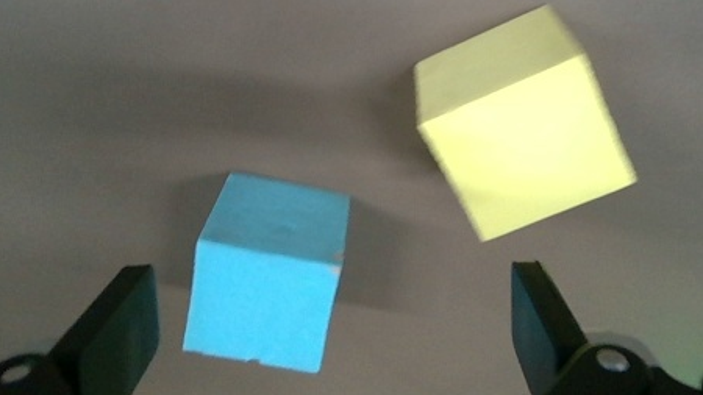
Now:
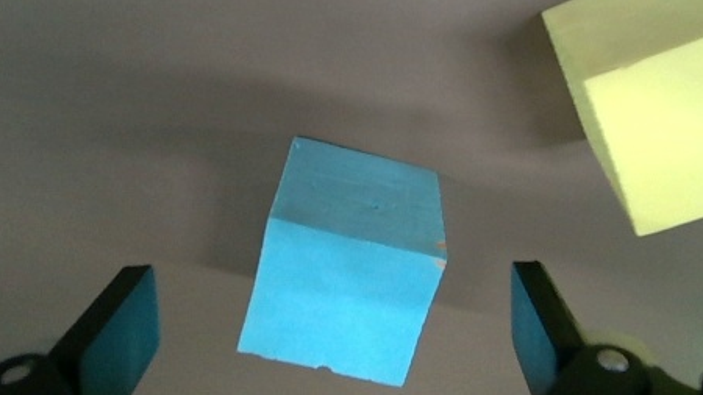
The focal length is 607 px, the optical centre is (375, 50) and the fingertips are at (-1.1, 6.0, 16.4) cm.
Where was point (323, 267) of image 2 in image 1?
[246, 278]
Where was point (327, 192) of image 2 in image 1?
[250, 217]
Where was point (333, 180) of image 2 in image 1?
[257, 207]
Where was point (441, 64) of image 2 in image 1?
[340, 107]
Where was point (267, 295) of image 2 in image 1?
[203, 303]
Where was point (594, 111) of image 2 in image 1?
[435, 145]
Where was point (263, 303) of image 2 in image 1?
[200, 310]
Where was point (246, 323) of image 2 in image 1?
[187, 327]
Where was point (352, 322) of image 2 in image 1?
[272, 321]
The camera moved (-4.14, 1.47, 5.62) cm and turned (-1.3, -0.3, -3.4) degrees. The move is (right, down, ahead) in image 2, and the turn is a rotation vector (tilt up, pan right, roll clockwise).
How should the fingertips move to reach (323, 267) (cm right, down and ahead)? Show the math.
Match in image 1: (246, 278)
Lens distortion: small
With the camera's turn undone = (246, 278) rotated by (1.3, 0.3, 3.4) degrees = (238, 254)
Disparity in x = 238 − 323 = -85 px
Pixels from centre = 238 − 375 = -137 px
Depth = (focal length × move right − pixels from centre × move ahead) ÷ disparity = (607 × (-4.14) − (-137) × 5.62) ÷ (-85) = (-2512.98 − (-769.94)) ÷ (-85) = -1743.04 ÷ (-85) = 20.5 cm
Right of the camera = (x − centre x) × depth ÷ focal length = (323 − 375) × 20.5 ÷ 607 = -1.8 cm
Down from the camera = (y − centre y) × depth ÷ focal length = (267 − 50) × 20.5 ÷ 607 = 7.3 cm
Offset = (right, down, depth) − fingertips = (-1.8, 7.3, 20.5) − (-1.1, 6.0, 16.4) = (-0.7, 1.3, 4.1) cm
Between the fingers? no
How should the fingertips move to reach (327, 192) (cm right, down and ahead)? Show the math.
Match in image 1: (250, 217)
Lens distortion: small
With the camera's turn undone = (250, 217) rotated by (1.3, 0.3, 3.4) degrees = (245, 195)
Disparity in x = 245 − 327 = -82 px
Pixels from centre = 245 − 375 = -130 px
Depth = (focal length × move right − pixels from centre × move ahead) ÷ disparity = (607 × (-4.14) − (-130) × 5.62) ÷ (-82) = (-2512.98 − (-730.6)) ÷ (-82) = -1782.38 ÷ (-82) = 21.7 cm
Right of the camera = (x − centre x) × depth ÷ focal length = (327 − 375) × 21.7 ÷ 607 = -1.7 cm
Down from the camera = (y − centre y) × depth ÷ focal length = (192 − 50) × 21.7 ÷ 607 = 5.1 cm
Offset = (right, down, depth) − fingertips = (-1.7, 5.1, 21.7) − (-1.1, 6.0, 16.4) = (-0.6, -0.9, 5.3) cm
Between the fingers? no
